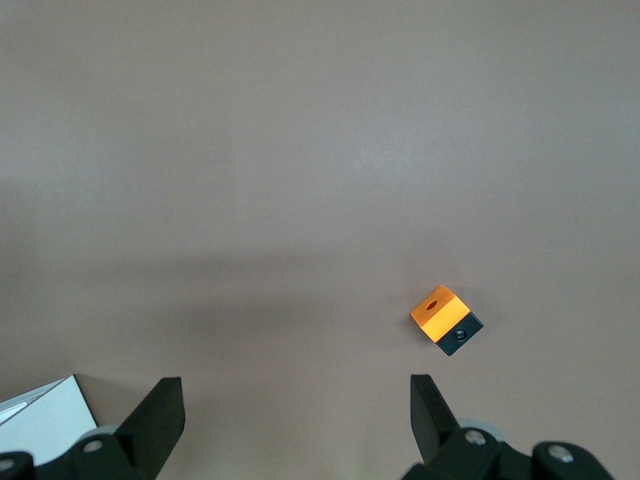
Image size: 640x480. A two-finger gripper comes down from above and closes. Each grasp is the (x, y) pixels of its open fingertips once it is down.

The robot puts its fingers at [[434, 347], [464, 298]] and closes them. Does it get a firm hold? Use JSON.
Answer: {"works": true}

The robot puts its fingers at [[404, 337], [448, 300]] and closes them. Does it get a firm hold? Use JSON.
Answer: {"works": false, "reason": "finger_hits_object"}

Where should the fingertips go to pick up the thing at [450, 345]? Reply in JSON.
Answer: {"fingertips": [[425, 339], [468, 300]]}

